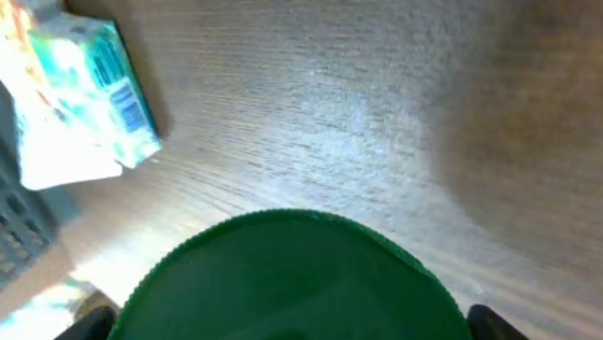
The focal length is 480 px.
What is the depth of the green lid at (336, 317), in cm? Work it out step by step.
Real size ≈ 5.6 cm
Endpoints: (119, 317), (462, 317)
Size in pixels = 462 − 119 = 343 px
Distance from the camera = focal length × real size / size in pixels = 480 × 5.6 / 343 = 7.8 cm
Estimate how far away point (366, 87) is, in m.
0.140
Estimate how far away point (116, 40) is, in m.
0.232
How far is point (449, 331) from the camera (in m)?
0.076
